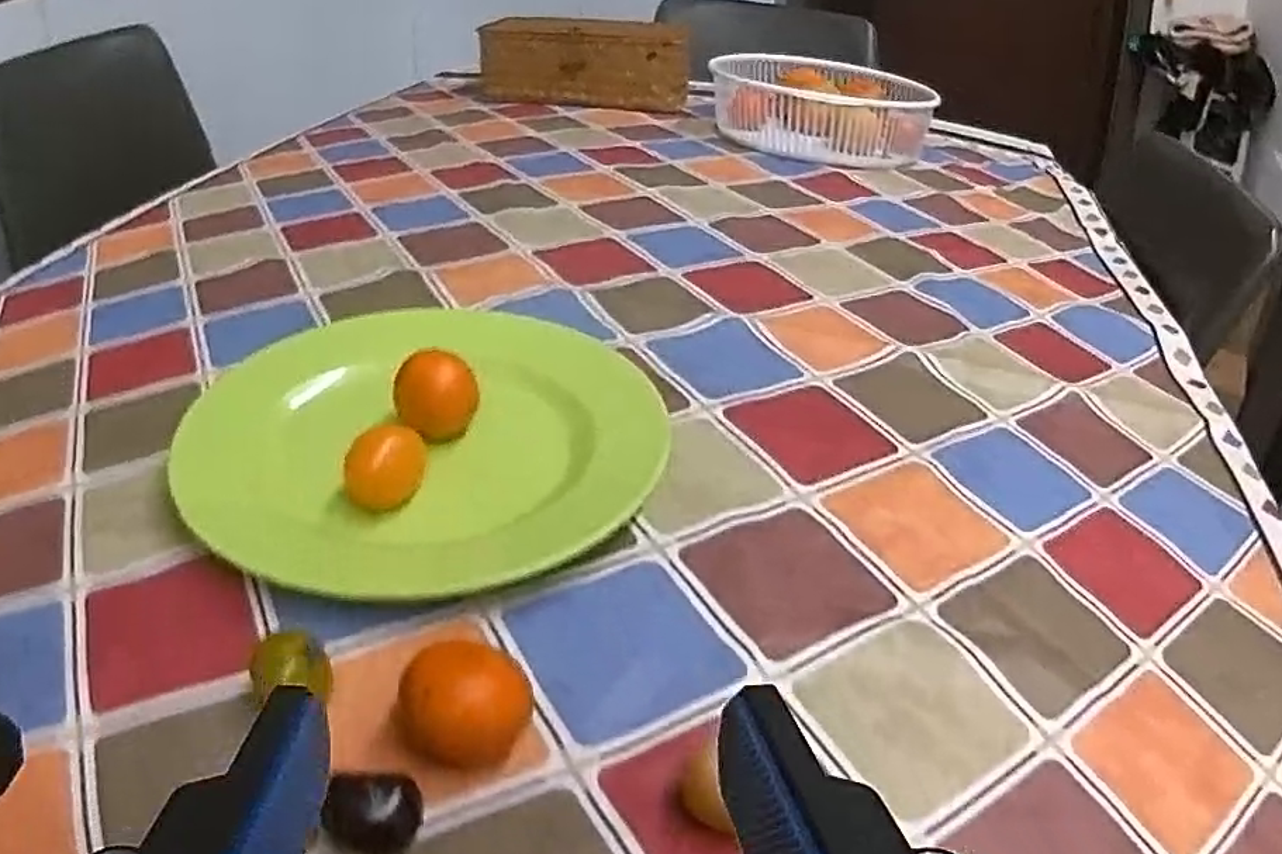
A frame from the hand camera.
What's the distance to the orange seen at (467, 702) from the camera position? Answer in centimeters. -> 24.2 cm.
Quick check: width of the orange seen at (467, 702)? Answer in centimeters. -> 3.9 cm.
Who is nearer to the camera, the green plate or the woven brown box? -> The green plate.
